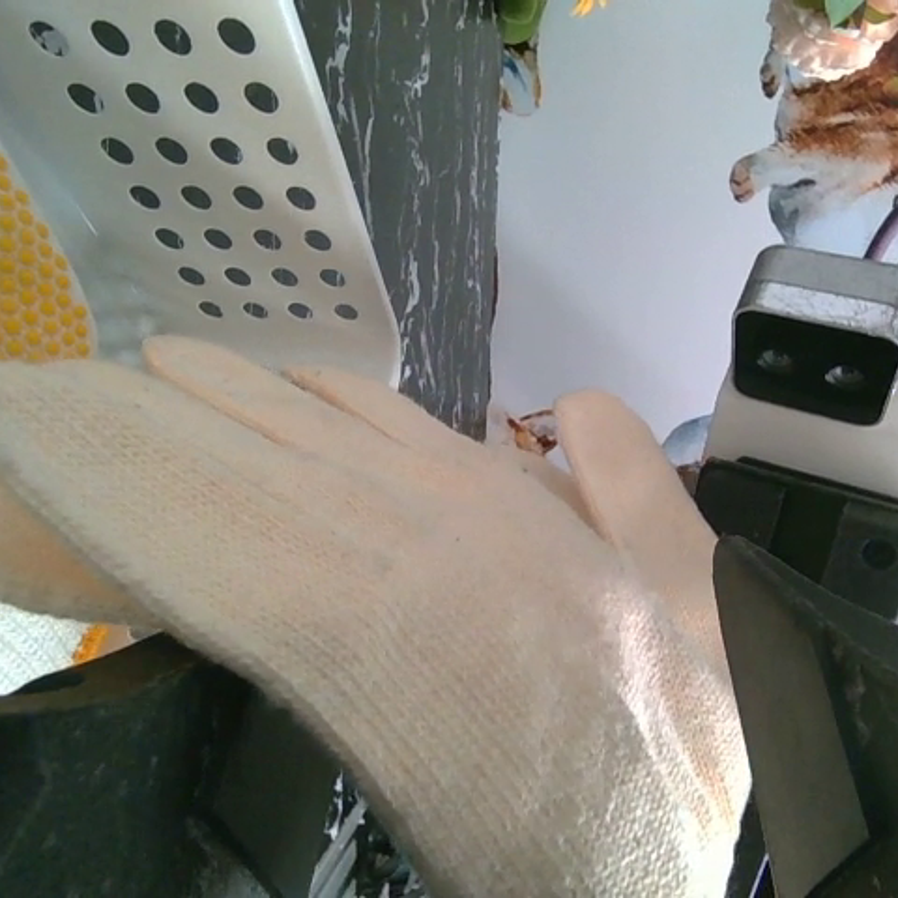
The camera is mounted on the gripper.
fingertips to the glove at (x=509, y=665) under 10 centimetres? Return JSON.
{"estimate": true}
